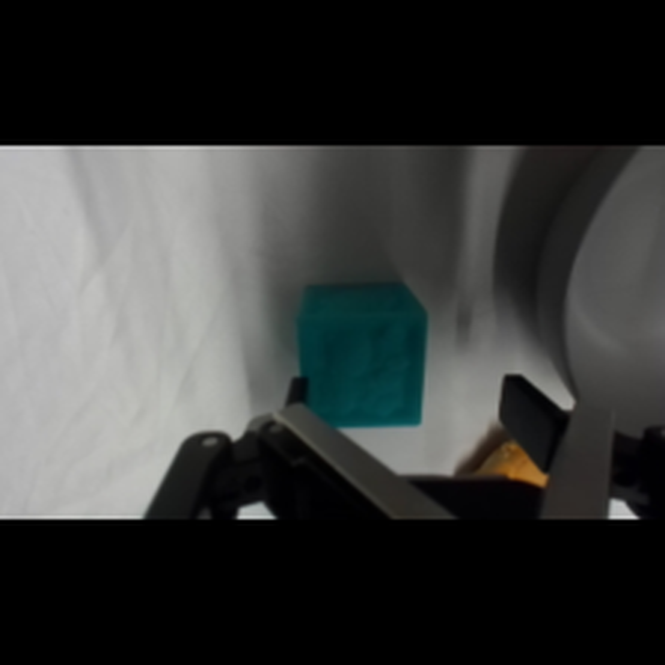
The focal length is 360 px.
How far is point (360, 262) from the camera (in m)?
0.192
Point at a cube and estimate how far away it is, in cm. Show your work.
Location: (363, 357)
Opposite edges: (298, 354), (423, 354)
Apparent span = 423 - 298 = 125 px
True span ≈ 5.4 cm
Depth = focal length * true span / apparent span = 360 * 5.4 / 125 = 15.6 cm
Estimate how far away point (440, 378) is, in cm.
21.6
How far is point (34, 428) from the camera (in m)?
0.227
